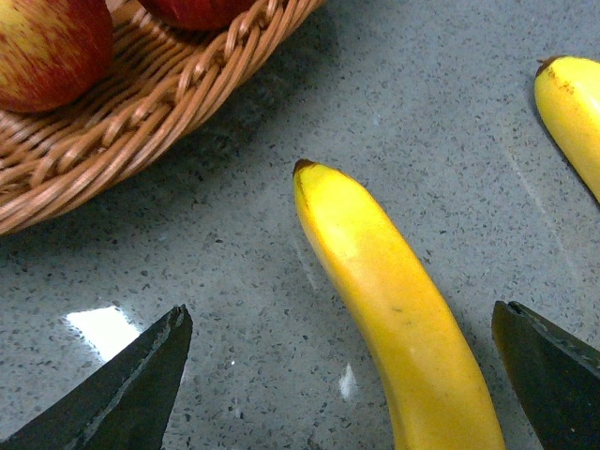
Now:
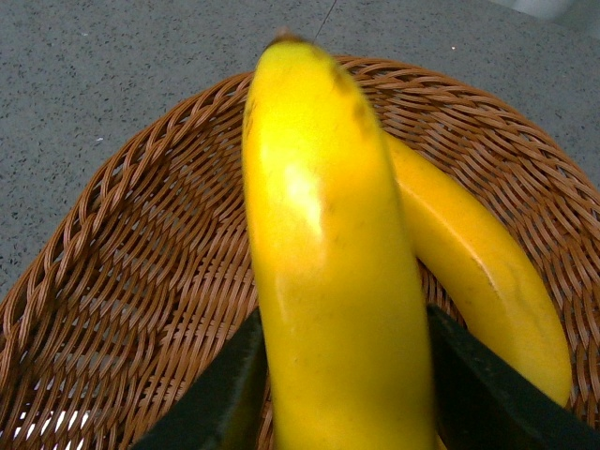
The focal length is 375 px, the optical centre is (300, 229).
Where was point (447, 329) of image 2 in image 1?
on the gripper
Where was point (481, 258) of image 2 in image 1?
out of view
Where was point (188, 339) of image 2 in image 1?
out of view
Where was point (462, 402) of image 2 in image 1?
on the gripper
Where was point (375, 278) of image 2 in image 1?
moved
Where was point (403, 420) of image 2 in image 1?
moved
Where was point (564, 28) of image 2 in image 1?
out of view
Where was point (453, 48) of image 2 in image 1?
out of view
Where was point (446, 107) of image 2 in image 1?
out of view
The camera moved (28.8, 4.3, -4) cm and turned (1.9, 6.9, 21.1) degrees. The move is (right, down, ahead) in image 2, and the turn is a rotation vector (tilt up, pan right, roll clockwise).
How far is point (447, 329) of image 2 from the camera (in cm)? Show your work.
Match in image 1: it moves with the camera, so can't triangulate
Depth ≈ 8.7 cm
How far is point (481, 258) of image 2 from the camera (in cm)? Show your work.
Match in image 1: out of view, so can't triangulate
Depth ≈ 19.3 cm
